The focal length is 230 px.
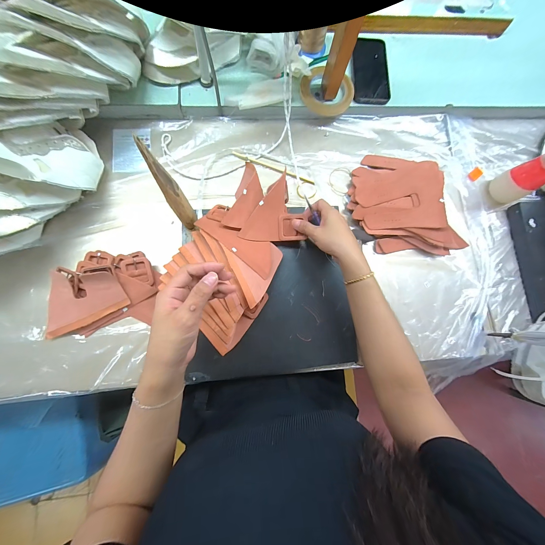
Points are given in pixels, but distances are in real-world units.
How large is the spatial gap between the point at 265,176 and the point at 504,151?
21.98 inches

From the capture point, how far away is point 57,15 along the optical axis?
328mm

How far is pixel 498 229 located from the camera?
509mm

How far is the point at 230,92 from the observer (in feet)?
1.578

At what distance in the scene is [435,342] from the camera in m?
0.455

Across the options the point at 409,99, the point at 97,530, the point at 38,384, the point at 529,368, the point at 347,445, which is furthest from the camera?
the point at 409,99

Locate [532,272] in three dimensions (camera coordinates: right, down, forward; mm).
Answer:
(534, -1, 483)

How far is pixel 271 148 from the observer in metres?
0.501

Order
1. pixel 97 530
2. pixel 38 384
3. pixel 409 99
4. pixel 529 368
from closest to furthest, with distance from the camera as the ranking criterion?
pixel 97 530 → pixel 38 384 → pixel 529 368 → pixel 409 99

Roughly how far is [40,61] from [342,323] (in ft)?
1.990

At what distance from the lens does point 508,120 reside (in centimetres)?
55.9

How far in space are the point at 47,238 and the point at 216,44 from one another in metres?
0.484

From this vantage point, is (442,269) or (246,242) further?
(442,269)

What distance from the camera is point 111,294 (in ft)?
1.326

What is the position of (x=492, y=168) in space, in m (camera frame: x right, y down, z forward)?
(0.501, -0.238, 0.536)

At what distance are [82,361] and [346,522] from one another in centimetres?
46.0

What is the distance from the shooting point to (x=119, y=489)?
0.259 m

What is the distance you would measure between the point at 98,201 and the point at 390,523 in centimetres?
59.3

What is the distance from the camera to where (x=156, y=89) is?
1.550 feet

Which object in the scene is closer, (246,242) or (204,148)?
(246,242)

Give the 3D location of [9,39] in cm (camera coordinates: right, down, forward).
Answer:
(-41.4, -36.8, 37.0)

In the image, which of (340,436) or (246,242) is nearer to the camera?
(340,436)

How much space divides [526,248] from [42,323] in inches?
37.19
